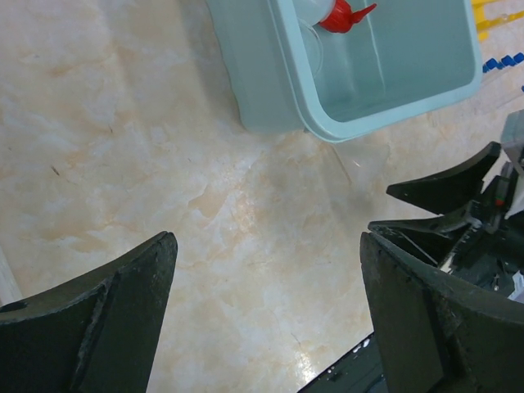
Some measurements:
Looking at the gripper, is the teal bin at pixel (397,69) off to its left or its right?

right

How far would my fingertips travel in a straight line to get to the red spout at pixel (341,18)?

323 mm

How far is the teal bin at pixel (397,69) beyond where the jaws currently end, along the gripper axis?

281 mm

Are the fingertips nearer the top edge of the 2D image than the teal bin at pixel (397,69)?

no

